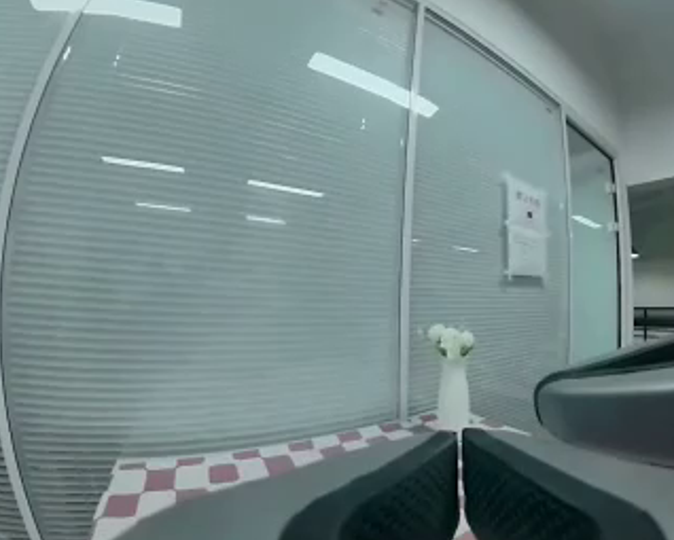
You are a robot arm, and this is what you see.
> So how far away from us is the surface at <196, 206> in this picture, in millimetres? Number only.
816
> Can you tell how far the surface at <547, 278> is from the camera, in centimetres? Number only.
131.0
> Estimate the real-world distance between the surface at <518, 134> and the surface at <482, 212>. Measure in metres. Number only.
0.526
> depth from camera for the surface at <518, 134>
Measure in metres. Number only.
1.279
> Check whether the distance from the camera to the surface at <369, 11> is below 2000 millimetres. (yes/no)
yes
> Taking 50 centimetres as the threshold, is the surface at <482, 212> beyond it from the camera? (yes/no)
yes
